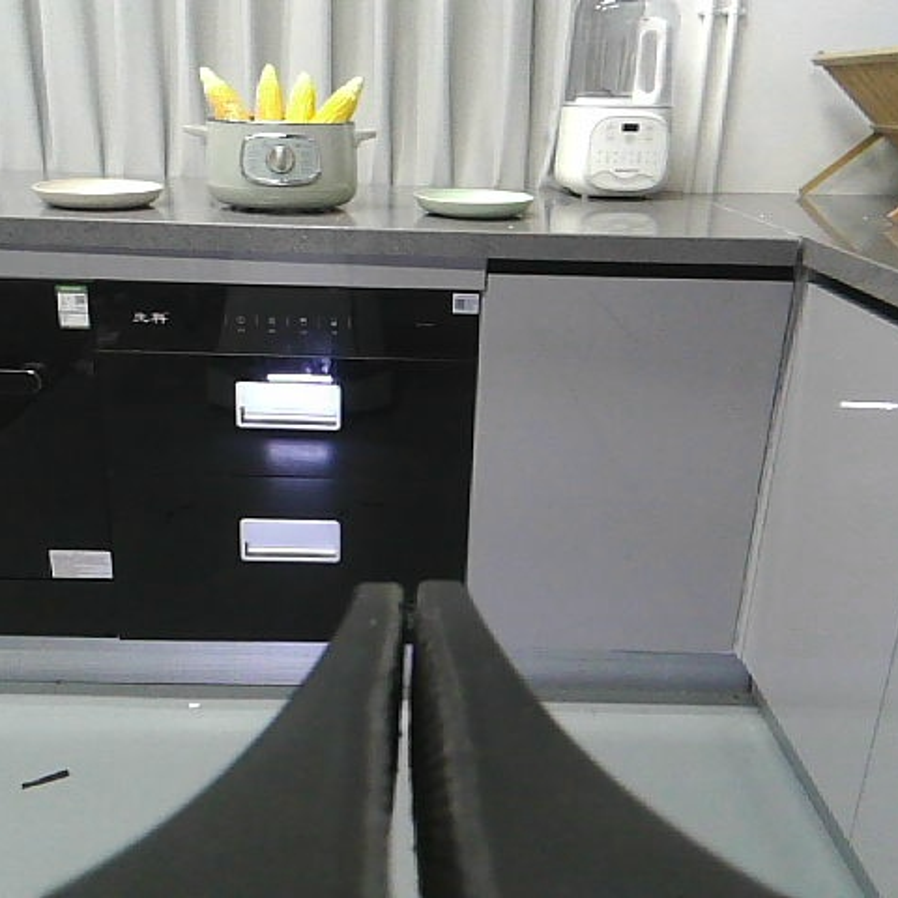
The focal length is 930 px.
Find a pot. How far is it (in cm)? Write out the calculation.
Position in the image: (260, 163)
Endpoints: (278, 209), (279, 123)
Size in pixels = √((279 - 278)² + (209 - 123)²) = 86 px
Actual size ≈ 12.5 cm
Distance from the camera = focal length × actual size / size in pixels = 930 × 12.5 / 86 = 135.2 cm
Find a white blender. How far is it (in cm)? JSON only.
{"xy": [614, 116], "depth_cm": 168.6}
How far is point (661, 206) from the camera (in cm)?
167.4
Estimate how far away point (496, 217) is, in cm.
145.6
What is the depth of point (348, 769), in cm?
7.5
